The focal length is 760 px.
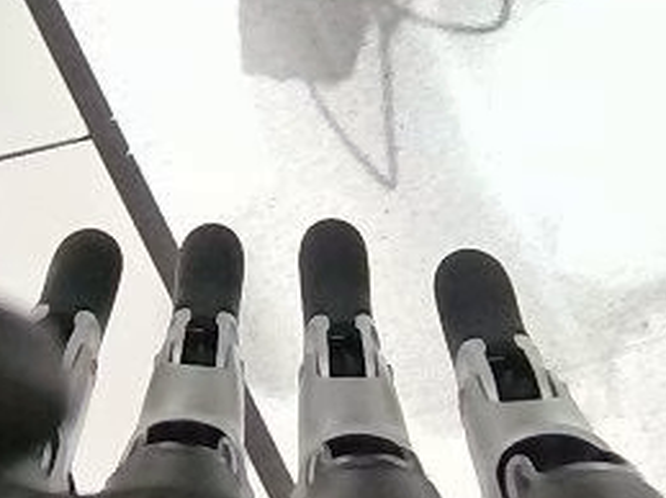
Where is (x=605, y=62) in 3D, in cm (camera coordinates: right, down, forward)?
(17.3, -12.1, 53.3)

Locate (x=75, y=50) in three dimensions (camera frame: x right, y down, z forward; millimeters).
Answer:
(-205, -160, 589)

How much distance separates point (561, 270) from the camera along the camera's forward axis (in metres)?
0.568

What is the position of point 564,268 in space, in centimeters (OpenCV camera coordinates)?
(15.8, 1.4, 56.8)

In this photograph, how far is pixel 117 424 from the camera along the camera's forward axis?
0.452 meters

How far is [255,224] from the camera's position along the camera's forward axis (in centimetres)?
60.3

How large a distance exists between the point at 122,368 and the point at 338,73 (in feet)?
0.861

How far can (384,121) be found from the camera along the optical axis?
1.865 feet

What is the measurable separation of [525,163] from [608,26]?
0.098 meters

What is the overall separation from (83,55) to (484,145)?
317 mm

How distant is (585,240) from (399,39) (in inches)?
7.40

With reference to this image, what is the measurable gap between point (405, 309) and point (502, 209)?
102mm

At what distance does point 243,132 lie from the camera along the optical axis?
589 millimetres

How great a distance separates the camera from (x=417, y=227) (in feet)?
1.903

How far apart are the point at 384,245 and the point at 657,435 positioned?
0.230 m

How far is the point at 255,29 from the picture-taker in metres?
0.570

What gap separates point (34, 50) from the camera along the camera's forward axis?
53.3 cm

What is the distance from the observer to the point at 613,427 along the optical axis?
58.4 cm
